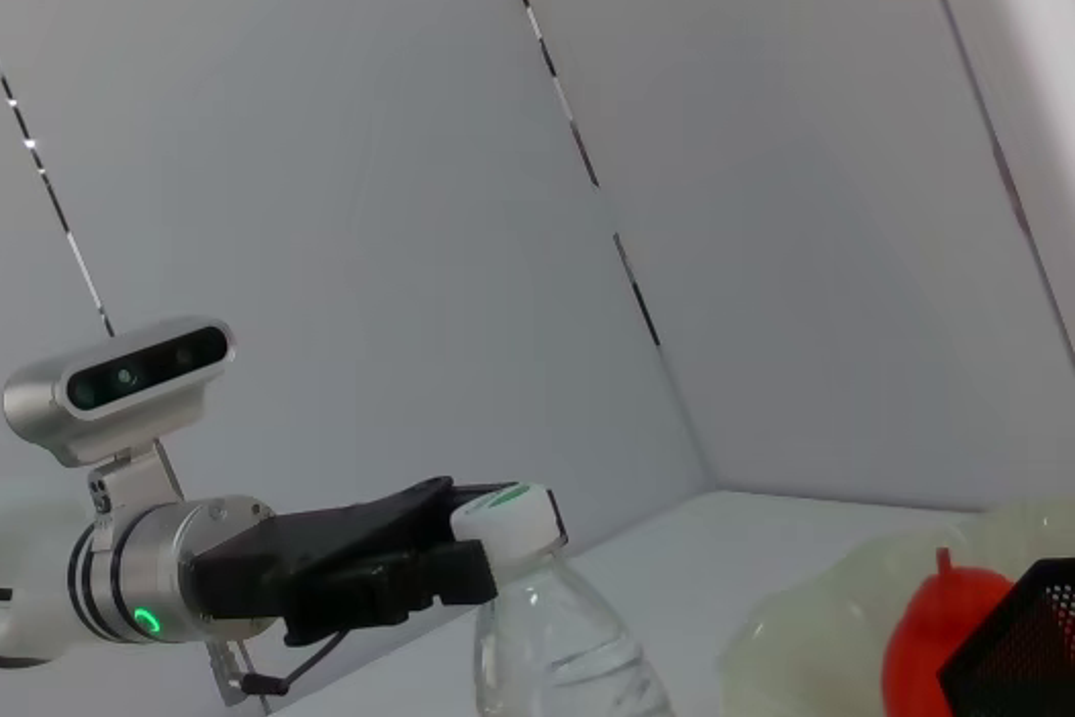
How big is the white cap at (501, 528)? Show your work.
Real size ≈ 3.0 cm
Edges: (469, 541), (555, 507)
Size in pixels = √((555 - 469)² + (541 - 507)²) = 92 px
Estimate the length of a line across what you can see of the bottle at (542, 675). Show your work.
Real size ≈ 5.5 cm
Edges: (477, 698), (637, 642)
Size in pixels = √((637 - 477)² + (698 - 642)²) = 170 px
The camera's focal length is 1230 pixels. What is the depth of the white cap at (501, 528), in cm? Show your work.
Distance = focal length × real size / size in pixels = 1230 × 3.0 / 92 = 40.1 cm
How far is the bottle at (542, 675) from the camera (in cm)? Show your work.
Distance = focal length × real size / size in pixels = 1230 × 5.5 / 170 = 39.8 cm
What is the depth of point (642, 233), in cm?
99.0
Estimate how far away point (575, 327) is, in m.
1.01
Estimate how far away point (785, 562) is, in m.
0.81
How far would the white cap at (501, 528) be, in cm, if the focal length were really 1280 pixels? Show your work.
Distance = focal length × real size / size in pixels = 1280 × 3.0 / 92 = 41.7 cm
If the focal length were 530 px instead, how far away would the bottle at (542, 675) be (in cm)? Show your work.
Distance = focal length × real size / size in pixels = 530 × 5.5 / 170 = 17.1 cm
